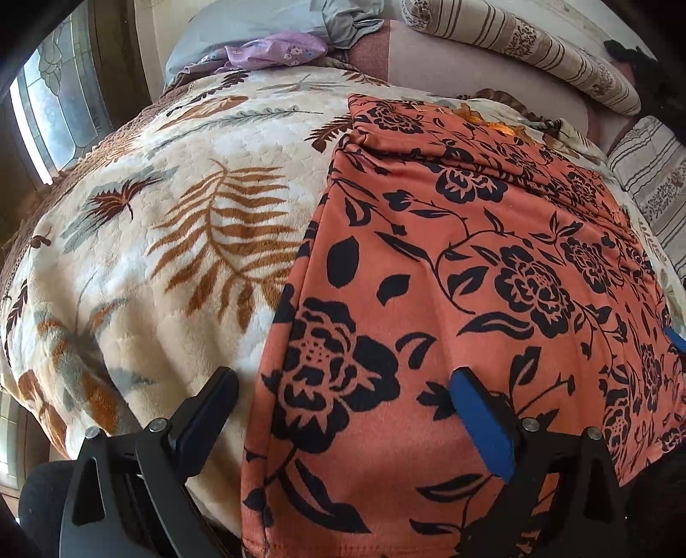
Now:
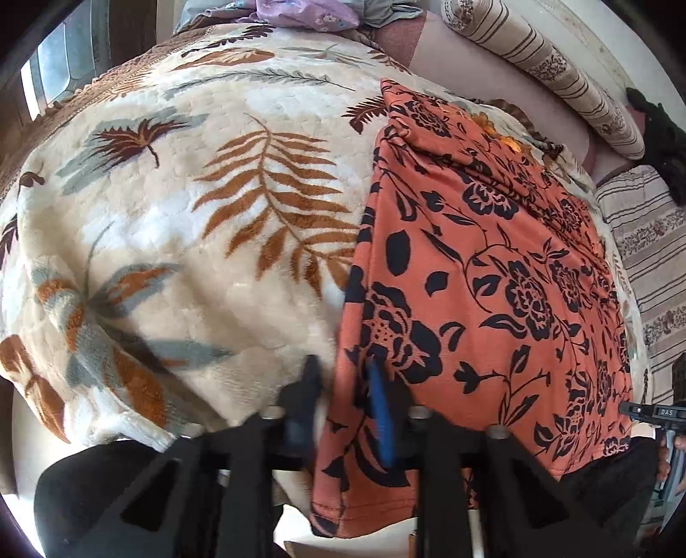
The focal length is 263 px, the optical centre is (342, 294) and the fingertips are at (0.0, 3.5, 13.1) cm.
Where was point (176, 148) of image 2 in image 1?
[146, 202]
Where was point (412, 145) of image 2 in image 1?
[371, 149]
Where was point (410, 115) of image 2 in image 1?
[372, 121]
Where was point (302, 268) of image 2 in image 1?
[232, 298]
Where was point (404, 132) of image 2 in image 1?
[361, 138]
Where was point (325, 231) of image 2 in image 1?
[264, 254]
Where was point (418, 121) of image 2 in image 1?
[382, 124]
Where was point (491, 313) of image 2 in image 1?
[474, 315]
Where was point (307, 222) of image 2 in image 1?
[248, 249]
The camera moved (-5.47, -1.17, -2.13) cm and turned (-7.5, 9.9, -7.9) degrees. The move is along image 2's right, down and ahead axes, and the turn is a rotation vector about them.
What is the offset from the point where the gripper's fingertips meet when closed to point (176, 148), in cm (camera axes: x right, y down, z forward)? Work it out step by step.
In image 1: (146, 202)
Lens distortion: too large to triangulate
Depth ≈ 14.9 cm
Right of the camera ≈ -12.7 cm
Down from the camera ≈ -11.2 cm
Offset = (right, down, depth) - fingertips = (-12.7, -11.2, 14.9) - (0.0, 3.5, 13.1) = (-12.7, -14.7, 1.8) cm
Would closing now pinch that exact spot? no
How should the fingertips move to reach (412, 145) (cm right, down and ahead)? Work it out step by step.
In image 1: (371, 149)
Lens distortion: too large to triangulate
Depth ≈ 21.2 cm
Right of the camera ≈ 6.6 cm
Down from the camera ≈ -13.9 cm
Offset = (right, down, depth) - fingertips = (6.6, -13.9, 21.2) - (0.0, 3.5, 13.1) = (6.6, -17.4, 8.1) cm
Would closing now pinch that exact spot? no
